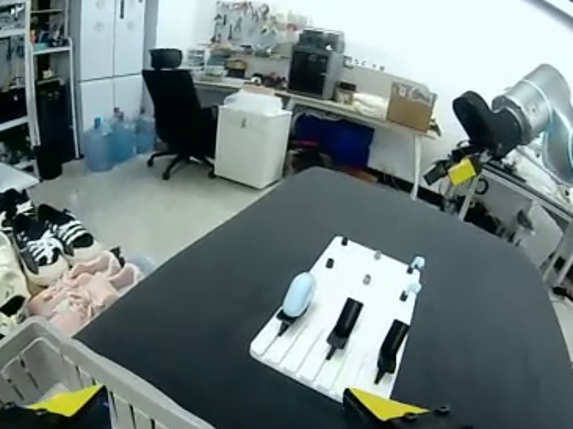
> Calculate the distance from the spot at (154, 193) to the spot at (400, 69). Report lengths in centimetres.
247.7 centimetres
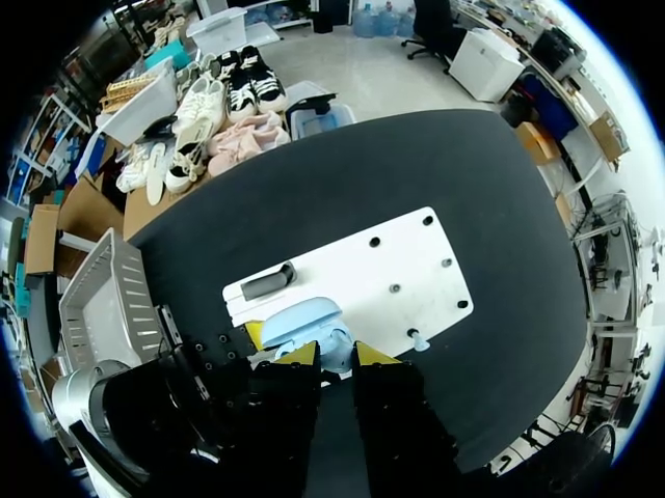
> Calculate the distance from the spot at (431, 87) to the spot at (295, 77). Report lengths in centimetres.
114.8 centimetres
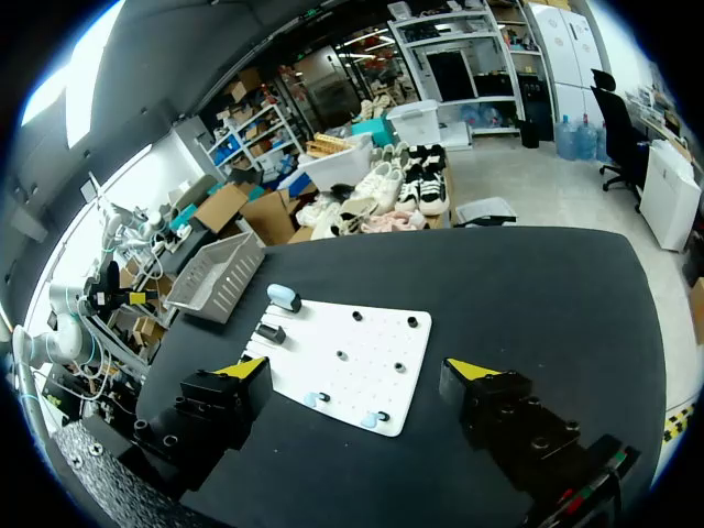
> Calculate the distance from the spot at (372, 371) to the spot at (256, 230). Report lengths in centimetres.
173.8 centimetres
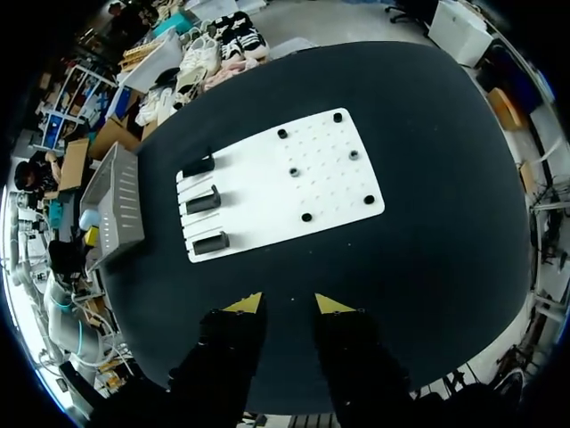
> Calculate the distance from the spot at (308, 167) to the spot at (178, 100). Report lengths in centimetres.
65.9 centimetres
